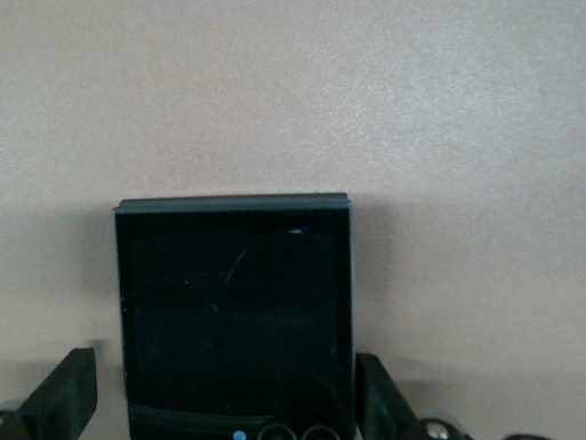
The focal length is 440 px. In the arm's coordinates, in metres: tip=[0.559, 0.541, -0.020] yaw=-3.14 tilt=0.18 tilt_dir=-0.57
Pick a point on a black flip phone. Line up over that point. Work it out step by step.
Black flip phone: at (234, 324)
Spot straight below the gripper: (229, 360)
Offset right in the image ≈ 0.009 m
Offset up in the image ≈ 0.024 m
Image right, in the arm's axes = (cos(yaw), sin(yaw)) = (cos(-3.14), sin(-3.14)) = (-1.000, -0.002)
Image up, in the arm's axes = (-sin(yaw), cos(yaw)) = (0.002, -1.000)
Move = offset right × image right + offset up × image up = 0.009 × (-1.000, -0.002) + 0.024 × (0.002, -1.000) = (-0.009, -0.024) m
New position = tip + move = (0.559, 0.541) + (-0.009, -0.024) = (0.550, 0.517) m
Length of the move = √((-0.009)² + (-0.024)²) = 0.026 m
Lined up already (within 0.02 m)? 0.026 ≥ 0.02, so no
